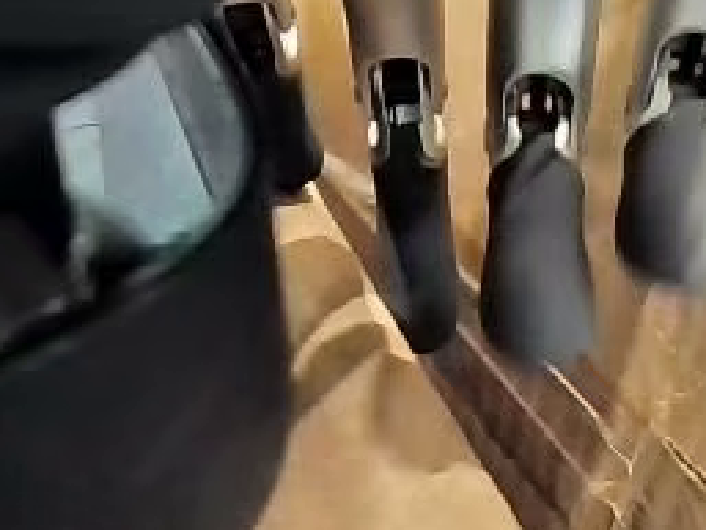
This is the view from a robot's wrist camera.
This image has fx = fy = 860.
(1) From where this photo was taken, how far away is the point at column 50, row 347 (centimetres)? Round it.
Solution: 8cm
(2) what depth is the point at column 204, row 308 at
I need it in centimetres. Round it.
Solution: 9cm
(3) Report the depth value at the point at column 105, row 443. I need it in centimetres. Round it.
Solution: 9cm
